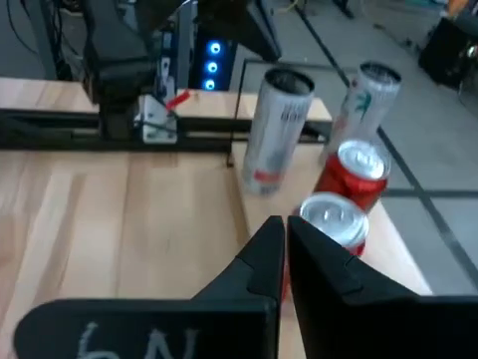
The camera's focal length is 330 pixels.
> Which is safer from a crop that removes the top part of the photo, the cola can at (285, 98) or the red can at (354, 178)?
the red can
> If the goal is to get the red can at (354, 178) nearer the photo's vertical midline, should I tap its right or left side?
right
> If you scatter-plot the objects' pixel coordinates on matplotlib's default y-up axes without inverting them, which of the cola can at (285, 98) or the red can at (354, 178) is plotted lower?
the cola can
